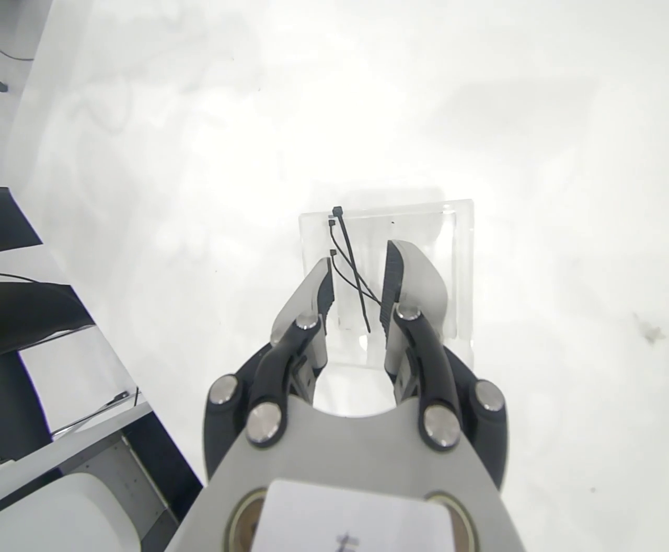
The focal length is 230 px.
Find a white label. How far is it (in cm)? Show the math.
Pixel: (303, 516)
Edge pixels: (261, 515), (449, 515)
Size in pixels = 449 - 261 = 188 px
Physical size ≈ 3.6 cm
Distance from the camera = focal length × physical size / size in pixels = 230 × 3.6 / 188 = 4.4 cm
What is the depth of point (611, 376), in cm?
13.6
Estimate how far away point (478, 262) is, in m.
0.149
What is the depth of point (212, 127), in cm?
19.2
